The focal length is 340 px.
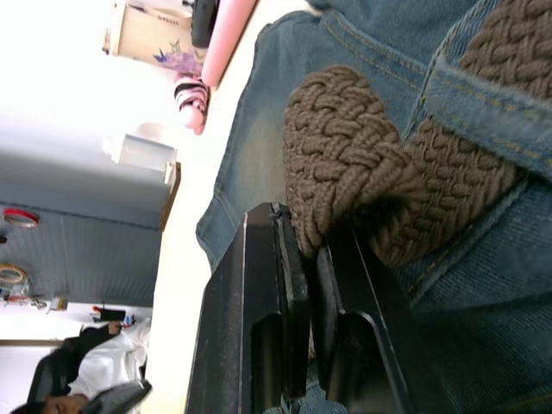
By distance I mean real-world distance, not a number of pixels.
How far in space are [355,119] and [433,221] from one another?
0.041 m

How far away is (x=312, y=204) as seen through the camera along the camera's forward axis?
6.8 centimetres

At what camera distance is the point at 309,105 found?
0.086m

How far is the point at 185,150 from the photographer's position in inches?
30.24

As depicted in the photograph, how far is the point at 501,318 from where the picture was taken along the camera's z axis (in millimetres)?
89

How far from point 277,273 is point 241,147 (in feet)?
1.039

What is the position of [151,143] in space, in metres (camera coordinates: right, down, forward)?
(-0.302, -0.143, 0.823)

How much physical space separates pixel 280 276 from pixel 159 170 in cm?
83.5

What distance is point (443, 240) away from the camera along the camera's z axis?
96 mm

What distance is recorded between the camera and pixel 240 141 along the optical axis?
0.379 meters

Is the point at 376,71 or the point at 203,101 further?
the point at 203,101

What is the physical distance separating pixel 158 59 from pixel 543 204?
2.116 ft

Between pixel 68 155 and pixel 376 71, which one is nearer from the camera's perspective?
pixel 376 71

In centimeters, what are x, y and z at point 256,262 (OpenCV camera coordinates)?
(-0.3, 1.1, 6.3)

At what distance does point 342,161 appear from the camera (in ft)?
0.224

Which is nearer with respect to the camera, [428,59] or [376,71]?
[428,59]

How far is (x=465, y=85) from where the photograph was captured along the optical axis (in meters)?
0.096
